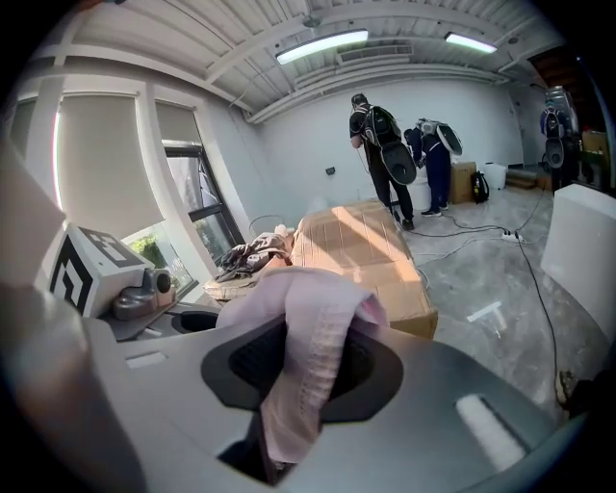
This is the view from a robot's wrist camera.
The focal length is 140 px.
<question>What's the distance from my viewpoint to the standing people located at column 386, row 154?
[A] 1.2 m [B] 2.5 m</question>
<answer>[A]</answer>
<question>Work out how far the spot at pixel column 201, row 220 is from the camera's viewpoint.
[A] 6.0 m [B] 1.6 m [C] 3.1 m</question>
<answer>[B]</answer>
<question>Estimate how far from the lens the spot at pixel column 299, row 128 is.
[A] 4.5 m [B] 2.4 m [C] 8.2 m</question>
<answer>[B]</answer>
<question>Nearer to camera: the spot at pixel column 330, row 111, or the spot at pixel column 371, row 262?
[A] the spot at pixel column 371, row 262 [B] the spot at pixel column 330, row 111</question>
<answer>[A]</answer>
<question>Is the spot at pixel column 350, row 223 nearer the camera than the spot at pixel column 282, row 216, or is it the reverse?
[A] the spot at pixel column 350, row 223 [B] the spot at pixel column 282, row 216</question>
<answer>[A]</answer>
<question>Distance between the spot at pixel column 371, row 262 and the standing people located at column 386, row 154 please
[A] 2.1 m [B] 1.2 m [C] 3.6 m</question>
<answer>[B]</answer>
